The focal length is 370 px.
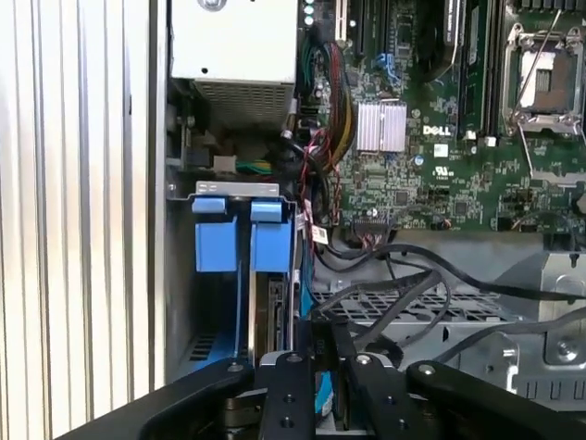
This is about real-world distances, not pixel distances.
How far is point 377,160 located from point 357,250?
8.4 centimetres

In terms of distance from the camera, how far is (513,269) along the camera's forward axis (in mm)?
302

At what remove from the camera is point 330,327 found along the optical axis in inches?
5.56

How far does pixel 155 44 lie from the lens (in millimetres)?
175

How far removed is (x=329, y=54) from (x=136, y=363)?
325mm

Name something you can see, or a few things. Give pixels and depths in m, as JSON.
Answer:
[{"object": "motherboard", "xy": [412, 157], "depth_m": 0.338}, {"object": "perforated metal cage", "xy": [469, 308], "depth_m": 0.302}, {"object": "disk", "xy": [217, 249], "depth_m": 0.196}]

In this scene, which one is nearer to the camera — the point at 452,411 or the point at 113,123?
the point at 452,411

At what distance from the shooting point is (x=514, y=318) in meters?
0.278

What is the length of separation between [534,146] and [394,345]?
240 millimetres

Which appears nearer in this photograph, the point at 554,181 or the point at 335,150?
the point at 335,150

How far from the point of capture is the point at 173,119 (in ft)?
0.665

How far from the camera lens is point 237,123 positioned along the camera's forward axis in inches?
11.32

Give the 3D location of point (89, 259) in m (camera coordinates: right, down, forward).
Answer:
(-0.193, 0.038, 0.342)

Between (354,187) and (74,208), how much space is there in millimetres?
260

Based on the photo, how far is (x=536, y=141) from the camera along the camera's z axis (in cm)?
34.7

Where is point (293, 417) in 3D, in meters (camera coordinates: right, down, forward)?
(0.000, 0.043, 0.078)

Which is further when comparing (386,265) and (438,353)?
(386,265)

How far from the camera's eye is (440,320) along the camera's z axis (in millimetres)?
266
